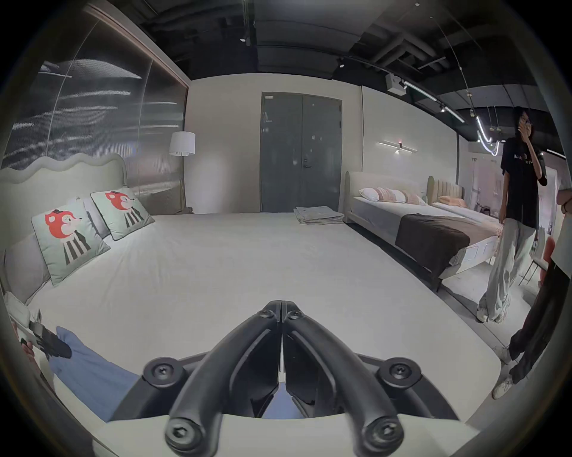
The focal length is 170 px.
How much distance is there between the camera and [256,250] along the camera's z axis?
687 mm

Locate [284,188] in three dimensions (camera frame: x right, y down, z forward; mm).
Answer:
(-24, -704, 2852)

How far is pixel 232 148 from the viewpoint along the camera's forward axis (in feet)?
8.31

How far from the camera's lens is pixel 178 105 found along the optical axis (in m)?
1.95

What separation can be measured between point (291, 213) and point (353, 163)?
2.22 m

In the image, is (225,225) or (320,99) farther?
(320,99)

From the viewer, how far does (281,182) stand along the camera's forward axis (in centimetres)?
281.5

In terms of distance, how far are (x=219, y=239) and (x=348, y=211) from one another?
2556mm

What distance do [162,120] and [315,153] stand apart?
2.51 m

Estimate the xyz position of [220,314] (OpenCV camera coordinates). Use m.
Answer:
(-0.153, 0.200, 0.344)

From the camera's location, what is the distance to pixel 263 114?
2413 millimetres

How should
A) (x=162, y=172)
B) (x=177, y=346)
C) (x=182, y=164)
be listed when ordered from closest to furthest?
(x=177, y=346) < (x=162, y=172) < (x=182, y=164)

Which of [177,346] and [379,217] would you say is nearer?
[177,346]

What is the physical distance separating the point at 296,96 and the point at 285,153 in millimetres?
1102

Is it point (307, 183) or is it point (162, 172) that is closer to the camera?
point (162, 172)

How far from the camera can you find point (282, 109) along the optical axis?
2411 millimetres

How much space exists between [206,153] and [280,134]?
128.8 centimetres

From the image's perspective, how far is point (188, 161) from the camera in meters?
2.48

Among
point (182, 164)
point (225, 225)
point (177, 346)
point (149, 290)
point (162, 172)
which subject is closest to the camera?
point (177, 346)

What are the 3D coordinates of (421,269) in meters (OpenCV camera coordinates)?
(1.289, 0.381, 1.247)

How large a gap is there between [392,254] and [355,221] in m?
1.02

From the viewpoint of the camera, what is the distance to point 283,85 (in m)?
2.25

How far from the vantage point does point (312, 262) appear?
601 millimetres
